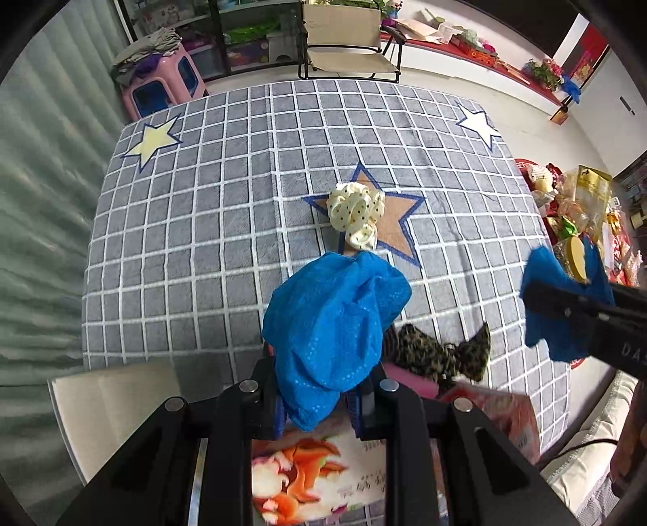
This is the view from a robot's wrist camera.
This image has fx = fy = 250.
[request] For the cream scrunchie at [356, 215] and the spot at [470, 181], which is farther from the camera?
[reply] spot at [470, 181]
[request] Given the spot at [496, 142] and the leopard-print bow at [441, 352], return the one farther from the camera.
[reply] spot at [496, 142]
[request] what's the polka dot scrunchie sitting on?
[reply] the big star in the middle of the cloth
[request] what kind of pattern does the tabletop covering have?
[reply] a grey and white grid with stars
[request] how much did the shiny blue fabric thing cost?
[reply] can't tell its price from the photo.
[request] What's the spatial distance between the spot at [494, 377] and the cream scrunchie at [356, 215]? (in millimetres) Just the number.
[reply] 279
